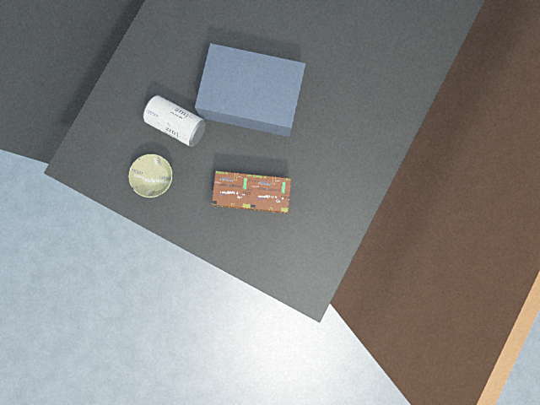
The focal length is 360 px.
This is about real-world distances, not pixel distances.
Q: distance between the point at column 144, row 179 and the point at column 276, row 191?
30.4 cm.

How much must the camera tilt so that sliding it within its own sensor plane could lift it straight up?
85°.

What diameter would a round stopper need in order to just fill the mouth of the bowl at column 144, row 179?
9.1 cm.

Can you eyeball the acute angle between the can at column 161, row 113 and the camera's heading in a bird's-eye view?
58°.

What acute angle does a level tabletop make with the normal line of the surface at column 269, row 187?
90°.

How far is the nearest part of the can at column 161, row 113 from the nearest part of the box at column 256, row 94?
0.7 cm.

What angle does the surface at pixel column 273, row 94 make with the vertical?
90°.

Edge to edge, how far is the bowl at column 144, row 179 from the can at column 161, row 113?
5.1 cm.

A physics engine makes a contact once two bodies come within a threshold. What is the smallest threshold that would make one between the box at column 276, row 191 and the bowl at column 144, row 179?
9.5 cm.

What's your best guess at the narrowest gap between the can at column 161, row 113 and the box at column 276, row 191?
8.2 cm.

